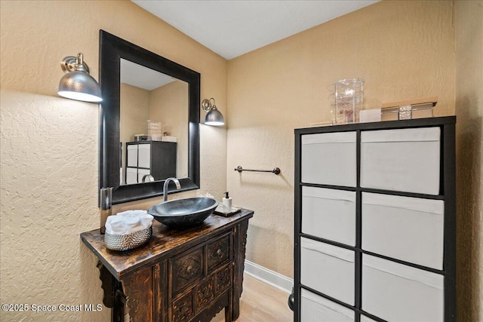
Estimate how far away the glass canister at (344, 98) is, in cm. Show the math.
Endpoints: (346, 78), (346, 123)
Actual size: about 34.2 cm
Size in pixels = 123 - 78 = 45 px
Focal length: about 190 px
Depth = focal length * actual size / size in pixels = 190 * 34.2 / 45 = 144.4 cm
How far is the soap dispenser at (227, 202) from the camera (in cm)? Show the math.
Endpoints: (226, 191), (227, 211)
Actual size: about 17.4 cm
Size in pixels = sqrt((227 - 226)^2 + (211 - 191)^2) = 20 px
Depth = focal length * actual size / size in pixels = 190 * 17.4 / 20 = 165.3 cm
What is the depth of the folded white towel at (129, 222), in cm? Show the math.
Endpoints: (105, 230), (153, 216)
Actual size: about 26.7 cm
Size in pixels = sqrt((153 - 105)^2 + (230 - 216)^2) = 50 px
Depth = focal length * actual size / size in pixels = 190 * 26.7 / 50 = 101.5 cm
